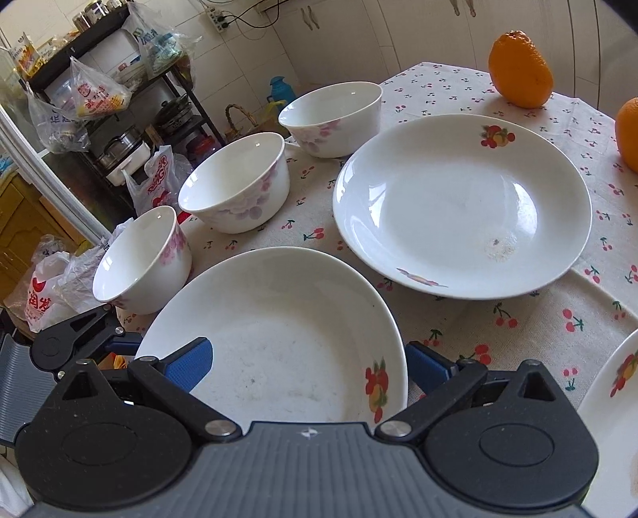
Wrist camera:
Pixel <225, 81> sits 140.5 centimeters from the camera.
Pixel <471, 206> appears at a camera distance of 19.0 centimeters.
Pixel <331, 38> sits 113.3 centimeters from the camera.
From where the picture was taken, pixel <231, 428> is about 5.4 centimeters away.
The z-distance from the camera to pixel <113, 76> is 98.5 centimeters.
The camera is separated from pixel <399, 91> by 33.9 centimeters.
